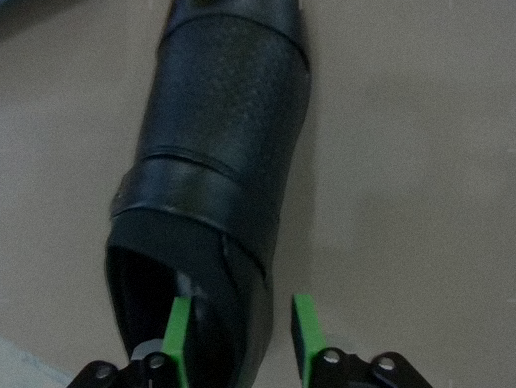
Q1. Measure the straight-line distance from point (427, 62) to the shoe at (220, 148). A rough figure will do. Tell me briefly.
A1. Somewhere around 12 centimetres.

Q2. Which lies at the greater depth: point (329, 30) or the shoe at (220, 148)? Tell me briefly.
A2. Point (329, 30) is further.

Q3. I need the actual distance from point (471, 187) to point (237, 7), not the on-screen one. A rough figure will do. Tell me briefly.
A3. The distance is about 15 centimetres.

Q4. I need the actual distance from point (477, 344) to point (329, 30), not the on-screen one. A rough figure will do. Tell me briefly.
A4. My estimate is 21 centimetres.

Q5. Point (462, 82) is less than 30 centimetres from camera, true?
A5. yes

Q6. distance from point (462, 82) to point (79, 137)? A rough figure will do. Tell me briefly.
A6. My estimate is 26 centimetres.

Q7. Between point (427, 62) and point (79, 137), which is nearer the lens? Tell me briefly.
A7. Point (427, 62), it seems.

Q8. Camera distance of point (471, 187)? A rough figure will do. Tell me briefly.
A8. I'd say 17 centimetres.

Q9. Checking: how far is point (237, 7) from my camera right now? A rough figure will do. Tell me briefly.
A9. The depth is 15 centimetres.

